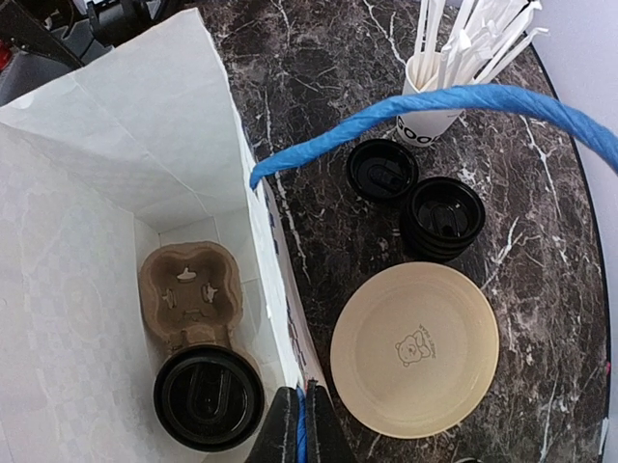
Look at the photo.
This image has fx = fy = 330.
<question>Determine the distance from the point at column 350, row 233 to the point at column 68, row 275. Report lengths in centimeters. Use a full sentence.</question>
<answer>The distance of the point at column 350, row 233 from the point at column 68, row 275 is about 29.9 centimeters.</answer>
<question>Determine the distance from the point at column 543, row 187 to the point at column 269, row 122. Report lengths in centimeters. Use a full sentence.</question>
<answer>The distance of the point at column 543, row 187 from the point at column 269, row 122 is about 41.7 centimeters.</answer>
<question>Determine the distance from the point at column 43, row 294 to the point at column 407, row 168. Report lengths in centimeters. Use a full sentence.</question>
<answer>The distance of the point at column 43, row 294 from the point at column 407, row 168 is about 39.4 centimeters.</answer>
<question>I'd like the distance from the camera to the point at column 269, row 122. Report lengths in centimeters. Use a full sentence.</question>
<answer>Measured from the camera, the point at column 269, row 122 is 43.4 centimeters away.</answer>
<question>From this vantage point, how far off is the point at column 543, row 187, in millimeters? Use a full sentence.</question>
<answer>The point at column 543, row 187 appears at a camera distance of 403 millimeters.</answer>
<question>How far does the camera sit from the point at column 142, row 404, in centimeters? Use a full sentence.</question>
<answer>The z-distance from the camera to the point at column 142, row 404 is 24.1 centimeters.</answer>
